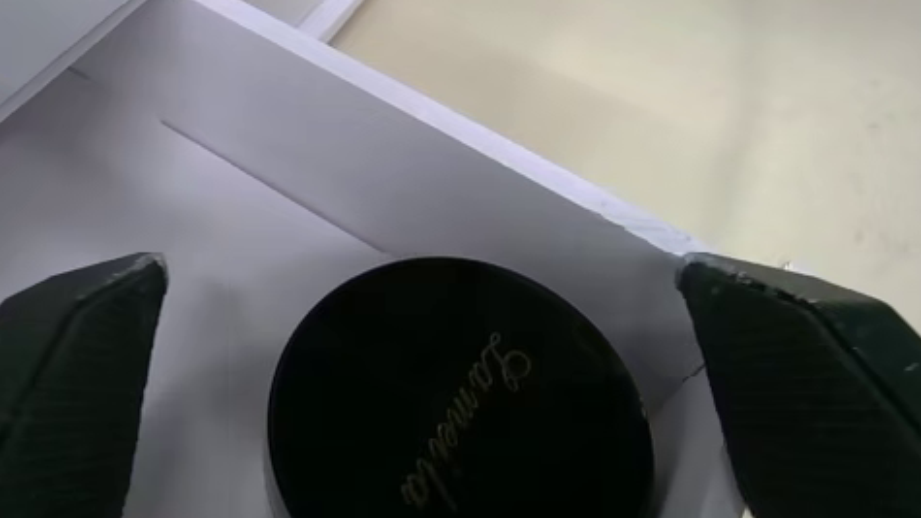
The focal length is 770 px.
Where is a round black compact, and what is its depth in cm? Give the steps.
Position in the image: (460, 443)
Edges: (268, 447), (650, 447)
Apparent size = 650 − 268 = 382 px
Real size ≈ 4.3 cm
Distance from the camera = focal length × real size / apparent size = 770 × 4.3 / 382 = 8.7 cm
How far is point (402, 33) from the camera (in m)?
0.227
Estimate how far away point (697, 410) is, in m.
0.094
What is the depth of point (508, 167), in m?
0.116
